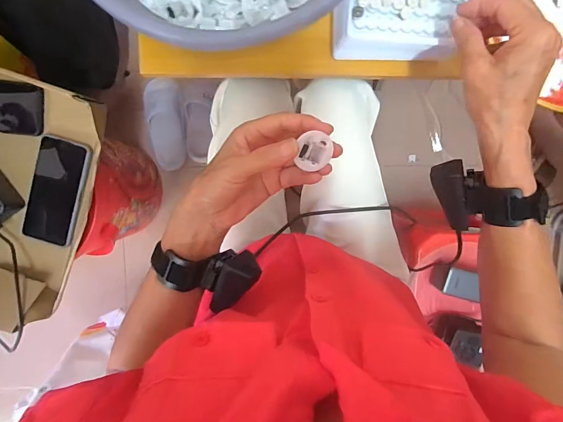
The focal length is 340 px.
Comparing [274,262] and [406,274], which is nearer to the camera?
[274,262]

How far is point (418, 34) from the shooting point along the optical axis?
33.6 cm

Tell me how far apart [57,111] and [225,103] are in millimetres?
251

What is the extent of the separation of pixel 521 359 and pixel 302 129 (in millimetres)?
285

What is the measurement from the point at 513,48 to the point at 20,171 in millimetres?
679

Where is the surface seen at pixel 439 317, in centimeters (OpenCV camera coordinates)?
(29.5, 20.0, 64.3)

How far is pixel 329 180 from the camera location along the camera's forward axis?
0.460 meters

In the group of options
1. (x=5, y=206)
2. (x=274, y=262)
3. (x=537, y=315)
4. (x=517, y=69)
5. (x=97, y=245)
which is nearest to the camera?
(x=517, y=69)

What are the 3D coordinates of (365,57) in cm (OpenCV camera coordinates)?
(9.2, -16.8, 37.7)

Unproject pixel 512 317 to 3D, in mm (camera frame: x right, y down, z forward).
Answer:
(212, 98, 316)

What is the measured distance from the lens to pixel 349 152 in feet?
1.502

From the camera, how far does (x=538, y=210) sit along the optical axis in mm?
288

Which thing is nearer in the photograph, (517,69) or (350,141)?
(517,69)

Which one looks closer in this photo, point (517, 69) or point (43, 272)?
point (517, 69)

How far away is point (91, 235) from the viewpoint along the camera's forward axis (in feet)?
1.804

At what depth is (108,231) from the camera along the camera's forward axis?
60.3 centimetres

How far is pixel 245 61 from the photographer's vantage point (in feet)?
1.417

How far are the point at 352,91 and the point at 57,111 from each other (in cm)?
42.1

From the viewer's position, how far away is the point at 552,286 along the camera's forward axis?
1.012ft

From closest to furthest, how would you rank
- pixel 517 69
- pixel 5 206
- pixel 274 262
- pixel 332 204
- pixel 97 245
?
pixel 517 69
pixel 274 262
pixel 332 204
pixel 5 206
pixel 97 245

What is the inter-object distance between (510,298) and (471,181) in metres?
0.113

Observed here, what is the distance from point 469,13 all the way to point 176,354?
365 millimetres

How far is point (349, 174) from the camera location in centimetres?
46.2
